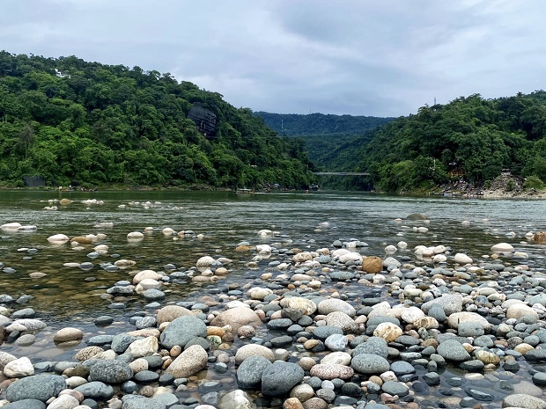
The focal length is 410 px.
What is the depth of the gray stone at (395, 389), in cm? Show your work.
Opposite edges: (381, 386), (409, 390)
Real size ≈ 30.3 cm
Size in pixels = √((409 − 381)² + (390 − 386)²) = 28 px
Distance = focal length × real size / size in pixels = 410 × 30.3 / 28 = 443.7 cm
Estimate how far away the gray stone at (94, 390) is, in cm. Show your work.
Opposite edges: (74, 389), (113, 389)
Real size ≈ 39.0 cm
Size in pixels = 113 − 74 = 39 px
Distance = focal length × real size / size in pixels = 410 × 39.0 / 39 = 410.0 cm
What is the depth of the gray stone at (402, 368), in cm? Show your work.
Opposite edges: (390, 369), (413, 366)
Real size ≈ 27.0 cm
Size in pixels = √((413 − 390)² + (369 − 366)²) = 23 px
Distance = focal length × real size / size in pixels = 410 × 27.0 / 23 = 481.3 cm
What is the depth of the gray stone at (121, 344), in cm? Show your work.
Opposite edges: (131, 335), (115, 352)
Real size ≈ 29.6 cm
Size in pixels = √((131 − 115)² + (352 − 335)²) = 23 px
Distance = focal length × real size / size in pixels = 410 × 29.6 / 23 = 527.7 cm
